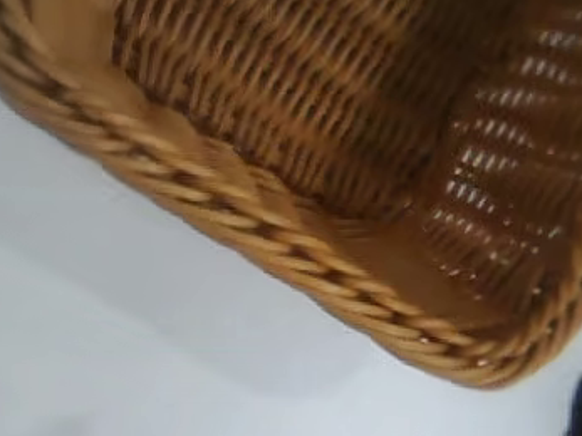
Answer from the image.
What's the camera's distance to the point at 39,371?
26.6 centimeters.
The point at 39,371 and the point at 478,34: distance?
18.4 centimeters.
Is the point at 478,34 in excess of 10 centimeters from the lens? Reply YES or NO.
YES.
